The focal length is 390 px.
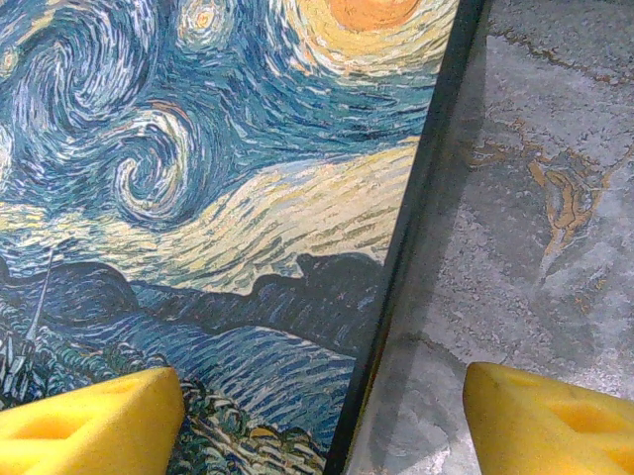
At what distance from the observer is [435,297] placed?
0.501 feet

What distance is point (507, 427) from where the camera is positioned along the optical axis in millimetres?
74

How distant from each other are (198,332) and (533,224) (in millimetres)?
122

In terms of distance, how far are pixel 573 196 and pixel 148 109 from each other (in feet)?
0.476

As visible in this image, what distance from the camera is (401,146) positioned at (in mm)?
90

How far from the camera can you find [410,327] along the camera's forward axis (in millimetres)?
155

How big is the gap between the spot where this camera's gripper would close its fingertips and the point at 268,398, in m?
0.013

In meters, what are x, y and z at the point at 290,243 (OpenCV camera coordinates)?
(-0.007, 0.001, 0.095)

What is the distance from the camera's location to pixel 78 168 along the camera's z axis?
0.114 m

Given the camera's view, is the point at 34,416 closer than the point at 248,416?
Yes

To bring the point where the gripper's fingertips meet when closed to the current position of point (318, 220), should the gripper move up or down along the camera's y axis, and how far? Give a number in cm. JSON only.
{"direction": "up", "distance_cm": 4.0}

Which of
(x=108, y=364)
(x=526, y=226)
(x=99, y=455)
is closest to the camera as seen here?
(x=99, y=455)

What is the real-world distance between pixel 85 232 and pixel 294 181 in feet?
0.213

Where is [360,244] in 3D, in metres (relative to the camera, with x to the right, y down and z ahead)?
(0.010, 0.002, 0.090)

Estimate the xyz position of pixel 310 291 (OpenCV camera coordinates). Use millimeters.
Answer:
(-2, 13, 92)

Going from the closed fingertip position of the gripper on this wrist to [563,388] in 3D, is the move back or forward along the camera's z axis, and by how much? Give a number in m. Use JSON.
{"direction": "back", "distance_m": 0.018}

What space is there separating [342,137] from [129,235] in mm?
64

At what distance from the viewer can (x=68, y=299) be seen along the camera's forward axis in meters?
0.111

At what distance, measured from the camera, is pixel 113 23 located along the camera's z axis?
0.116 meters

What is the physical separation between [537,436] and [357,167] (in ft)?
0.209

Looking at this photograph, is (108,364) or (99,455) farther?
(108,364)

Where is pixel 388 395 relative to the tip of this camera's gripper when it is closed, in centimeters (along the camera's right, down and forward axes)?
(2.7, 2.8, 6.2)

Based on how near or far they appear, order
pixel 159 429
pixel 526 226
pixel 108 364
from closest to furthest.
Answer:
pixel 159 429
pixel 108 364
pixel 526 226

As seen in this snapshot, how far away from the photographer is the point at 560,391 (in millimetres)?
74

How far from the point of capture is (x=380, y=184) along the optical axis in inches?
3.56

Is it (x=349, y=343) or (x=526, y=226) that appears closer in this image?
(x=349, y=343)
